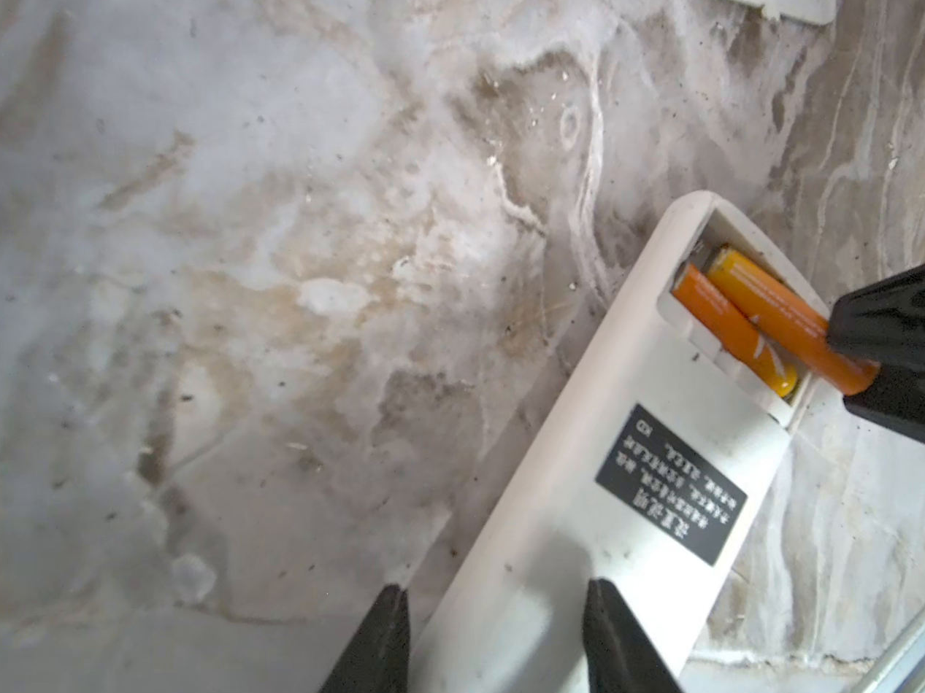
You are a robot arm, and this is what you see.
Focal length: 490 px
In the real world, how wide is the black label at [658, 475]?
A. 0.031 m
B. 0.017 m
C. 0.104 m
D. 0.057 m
B.
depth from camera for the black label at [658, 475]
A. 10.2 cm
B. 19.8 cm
A.
